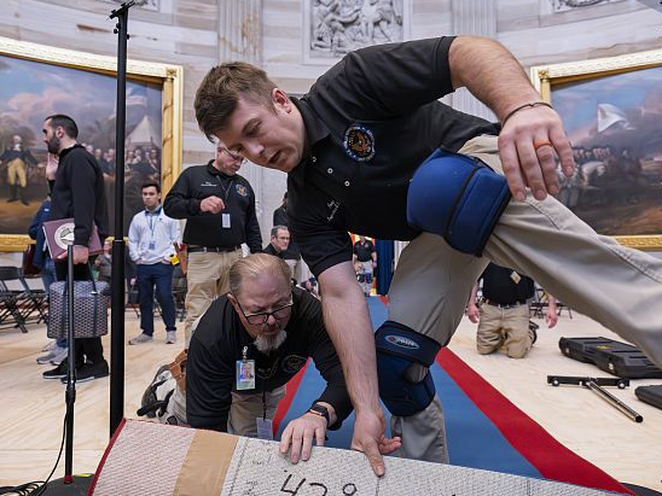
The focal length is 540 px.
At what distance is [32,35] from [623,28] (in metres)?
9.45

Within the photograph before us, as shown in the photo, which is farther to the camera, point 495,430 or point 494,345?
point 494,345

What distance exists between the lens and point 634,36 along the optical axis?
8.76 meters

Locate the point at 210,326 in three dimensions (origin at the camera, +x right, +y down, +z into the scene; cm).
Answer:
(-40, 27, 183)

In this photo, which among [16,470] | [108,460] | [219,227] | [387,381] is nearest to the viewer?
[108,460]

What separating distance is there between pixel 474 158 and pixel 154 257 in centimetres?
459

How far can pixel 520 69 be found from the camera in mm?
991

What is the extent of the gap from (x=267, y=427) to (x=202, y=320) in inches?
26.5

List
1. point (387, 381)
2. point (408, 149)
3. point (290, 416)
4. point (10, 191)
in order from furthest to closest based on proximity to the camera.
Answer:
point (10, 191)
point (290, 416)
point (387, 381)
point (408, 149)

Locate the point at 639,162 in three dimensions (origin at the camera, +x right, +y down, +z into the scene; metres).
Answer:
(5.09, -1.41, 8.76)

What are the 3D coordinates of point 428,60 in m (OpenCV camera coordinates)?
(0.21, -0.40, 1.16)

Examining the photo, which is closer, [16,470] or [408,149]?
[408,149]

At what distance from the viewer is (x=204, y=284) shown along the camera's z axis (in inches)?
157

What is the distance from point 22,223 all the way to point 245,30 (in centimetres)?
497

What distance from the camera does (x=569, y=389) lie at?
3.24m

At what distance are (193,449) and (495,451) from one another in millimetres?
1480

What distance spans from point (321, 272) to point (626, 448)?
159cm

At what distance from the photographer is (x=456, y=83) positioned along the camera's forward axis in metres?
1.17

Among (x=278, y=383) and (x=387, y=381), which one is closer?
(x=387, y=381)

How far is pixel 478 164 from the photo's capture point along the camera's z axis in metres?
1.02

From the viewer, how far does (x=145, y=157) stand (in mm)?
9271

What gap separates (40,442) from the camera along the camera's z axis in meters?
2.37

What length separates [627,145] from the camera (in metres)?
8.86
